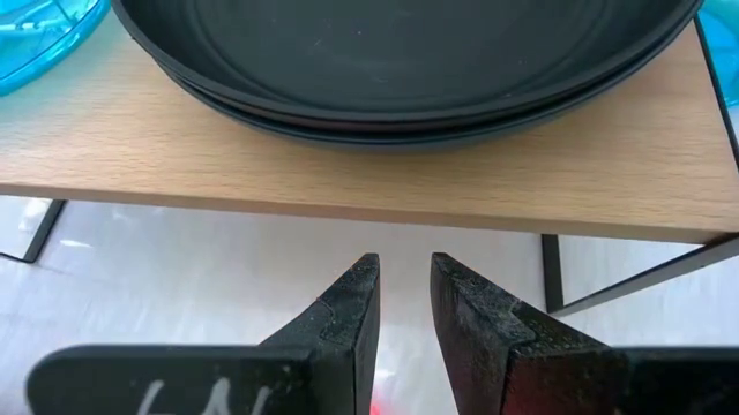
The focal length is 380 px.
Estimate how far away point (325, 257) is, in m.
0.277
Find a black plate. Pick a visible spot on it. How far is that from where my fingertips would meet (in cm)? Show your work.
Where the fingertips would meet: pixel (407, 276), depth ≈ 11.0 cm
Black plate: pixel (378, 61), depth ≈ 13.7 cm
Ahead = object depth - fingertip depth = 13.7 - 11.0 = 2.7 cm
Right of the fingertips ≈ -0.8 cm
Down from the fingertips ≈ -7.4 cm
Distance = √(ahead² + right² + down²) = √(2.7² + (-0.8)² + (-7.4)²) = 7.9 cm
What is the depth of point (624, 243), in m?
0.259
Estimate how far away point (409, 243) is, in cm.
27.5
